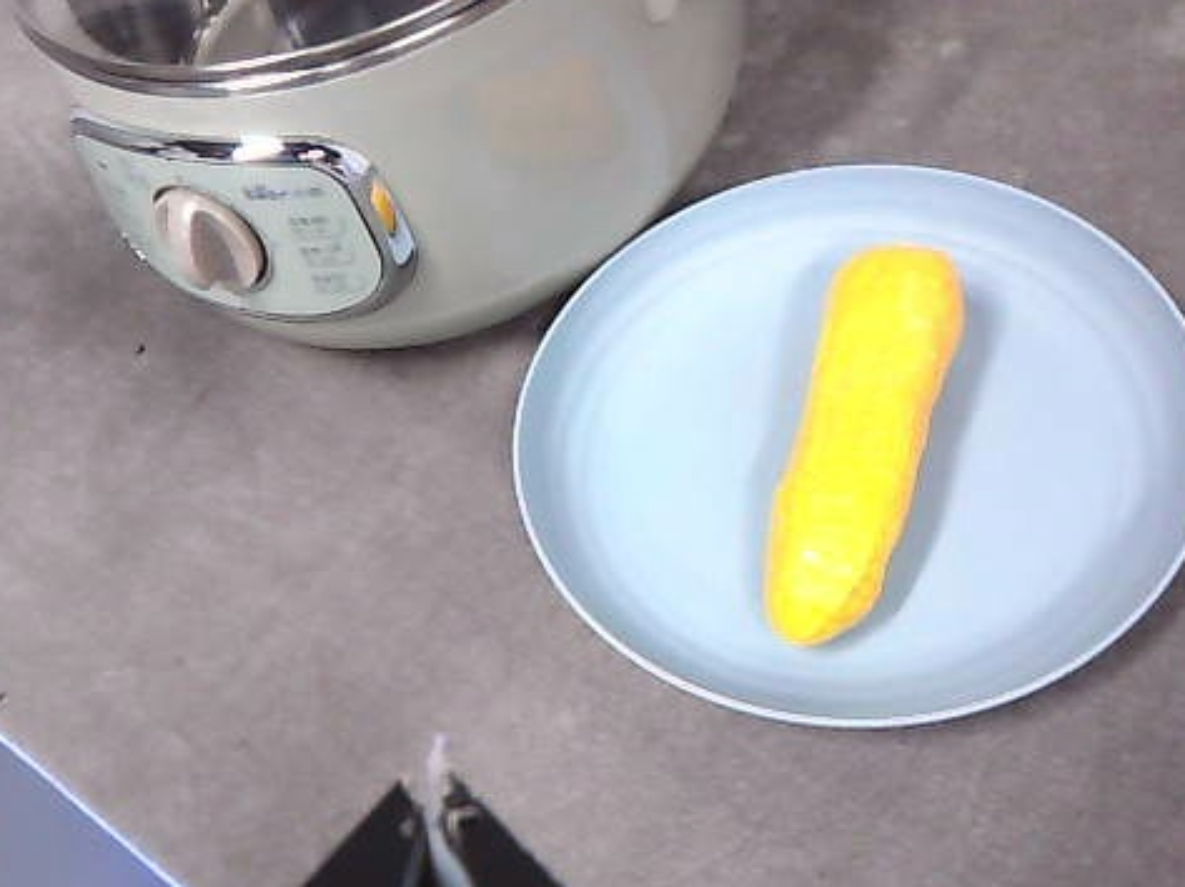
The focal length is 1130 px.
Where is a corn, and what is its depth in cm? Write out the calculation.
Pixel: (870, 437)
Edge pixels: (808, 645), (912, 247)
Size in the image = √((912 - 808)² + (645 - 247)²) = 411 px
Real size ≈ 12.7 cm
Distance from the camera = focal length × real size / size in the image = 1130 × 12.7 / 411 = 34.9 cm
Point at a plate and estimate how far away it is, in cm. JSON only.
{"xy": [660, 492], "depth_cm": 37.0}
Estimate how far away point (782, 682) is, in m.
0.329
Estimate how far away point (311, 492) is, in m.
0.415
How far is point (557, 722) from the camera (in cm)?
35.0
